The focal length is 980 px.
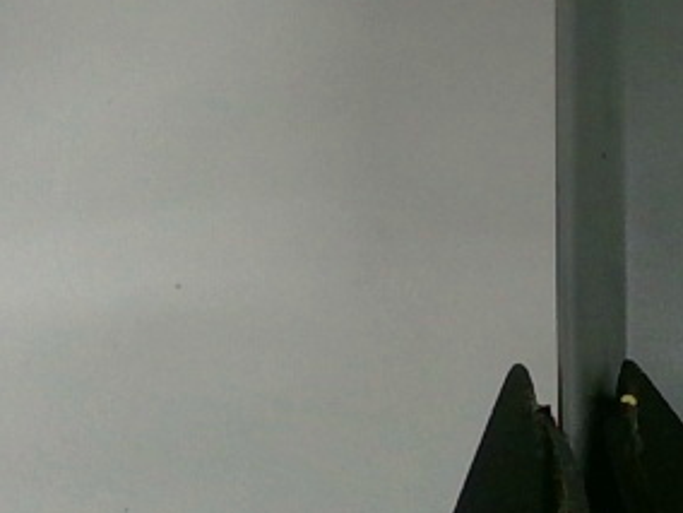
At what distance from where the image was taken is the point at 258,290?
243mm

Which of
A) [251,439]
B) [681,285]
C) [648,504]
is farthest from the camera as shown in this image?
[251,439]

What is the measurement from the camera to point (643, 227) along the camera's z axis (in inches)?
4.40

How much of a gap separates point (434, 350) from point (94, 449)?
0.080 metres

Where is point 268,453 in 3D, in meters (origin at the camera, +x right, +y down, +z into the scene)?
(-0.016, 0.045, 0.231)

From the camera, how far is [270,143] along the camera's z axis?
10.05 inches

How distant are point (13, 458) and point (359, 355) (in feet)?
0.265

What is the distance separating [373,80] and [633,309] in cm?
15.9

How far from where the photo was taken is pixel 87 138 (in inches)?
10.21

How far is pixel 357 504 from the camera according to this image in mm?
226

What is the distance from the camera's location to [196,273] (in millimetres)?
246

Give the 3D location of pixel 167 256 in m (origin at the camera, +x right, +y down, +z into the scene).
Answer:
(-0.042, 0.000, 0.248)

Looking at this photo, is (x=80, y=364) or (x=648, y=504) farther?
(x=80, y=364)

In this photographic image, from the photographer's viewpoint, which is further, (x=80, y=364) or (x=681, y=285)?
(x=80, y=364)

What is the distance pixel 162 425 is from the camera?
23.6cm

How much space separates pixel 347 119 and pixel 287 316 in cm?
5.4

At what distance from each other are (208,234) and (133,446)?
0.053 m

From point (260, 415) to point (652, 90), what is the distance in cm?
14.4

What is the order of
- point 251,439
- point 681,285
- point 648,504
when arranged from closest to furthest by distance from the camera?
1. point 648,504
2. point 681,285
3. point 251,439

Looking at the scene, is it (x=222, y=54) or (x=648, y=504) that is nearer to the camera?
(x=648, y=504)

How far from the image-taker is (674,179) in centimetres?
11.2

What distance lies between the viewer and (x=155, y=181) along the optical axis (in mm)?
254

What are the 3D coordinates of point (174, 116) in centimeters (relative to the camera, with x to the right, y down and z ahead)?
(-4.3, -3.7, 25.9)
